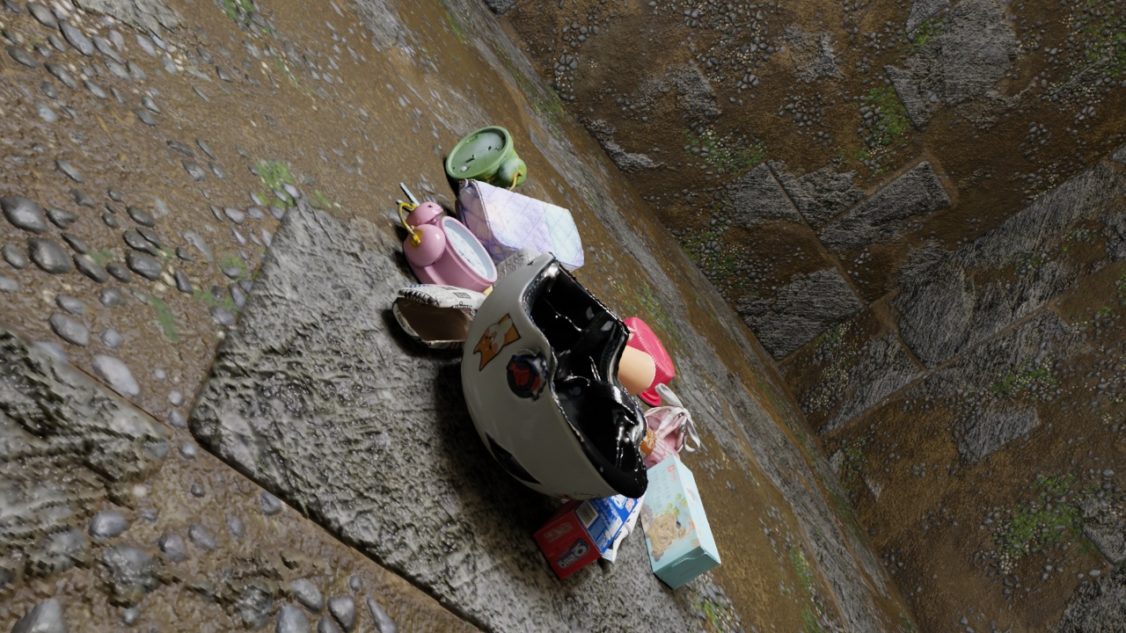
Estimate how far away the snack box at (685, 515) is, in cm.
108.4
